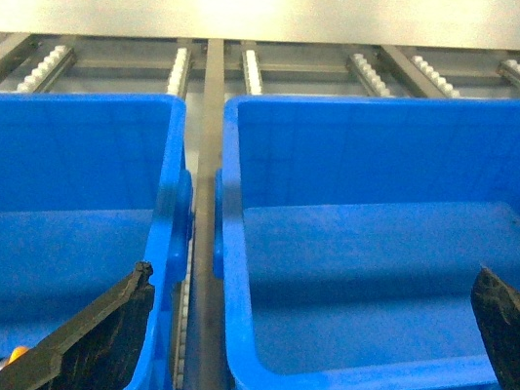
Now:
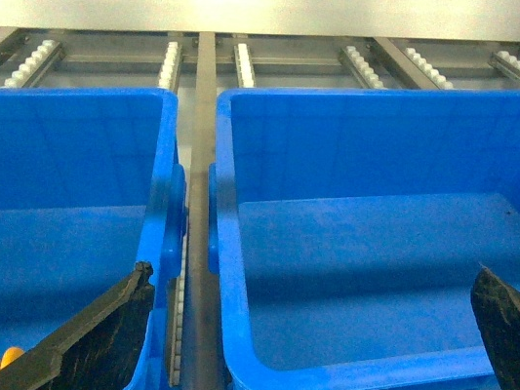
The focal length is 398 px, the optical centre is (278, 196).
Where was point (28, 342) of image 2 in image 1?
[35, 342]
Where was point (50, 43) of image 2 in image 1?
[62, 48]
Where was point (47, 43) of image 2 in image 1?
[59, 48]
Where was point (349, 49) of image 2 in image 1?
[356, 56]
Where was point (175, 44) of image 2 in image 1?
[184, 50]
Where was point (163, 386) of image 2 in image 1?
[167, 389]
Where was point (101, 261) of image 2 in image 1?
[108, 264]
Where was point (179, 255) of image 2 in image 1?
[184, 260]
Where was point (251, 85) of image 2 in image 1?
[258, 91]
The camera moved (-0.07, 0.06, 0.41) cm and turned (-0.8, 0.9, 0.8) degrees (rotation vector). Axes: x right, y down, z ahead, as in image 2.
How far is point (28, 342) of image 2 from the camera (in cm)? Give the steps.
Same point in image 1: (35, 342)
Lens distortion: small
Without the rotation = (35, 342) rotated by (0.8, -0.9, -0.8) degrees = (30, 341)
Disparity in x = 30 - 28 = 2 px, too small to triangulate
Depth ~ 36.6 cm
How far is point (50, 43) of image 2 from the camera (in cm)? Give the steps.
Same point in image 1: (62, 48)
Lens distortion: small
Without the rotation = (62, 48) rotated by (0.8, -0.9, -0.8) degrees = (51, 43)
Disparity in x = 51 - 50 = 1 px, too small to triangulate
Depth ~ 91.3 cm
